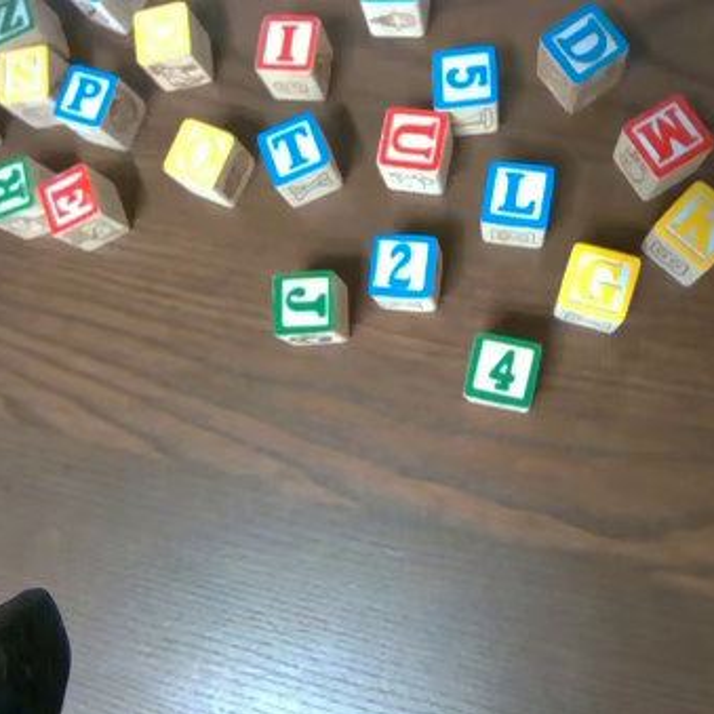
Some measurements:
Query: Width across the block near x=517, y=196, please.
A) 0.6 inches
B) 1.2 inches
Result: B
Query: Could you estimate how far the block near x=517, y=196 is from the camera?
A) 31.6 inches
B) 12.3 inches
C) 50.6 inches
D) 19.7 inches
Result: B
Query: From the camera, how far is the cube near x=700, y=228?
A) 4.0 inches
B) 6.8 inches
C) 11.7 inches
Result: C
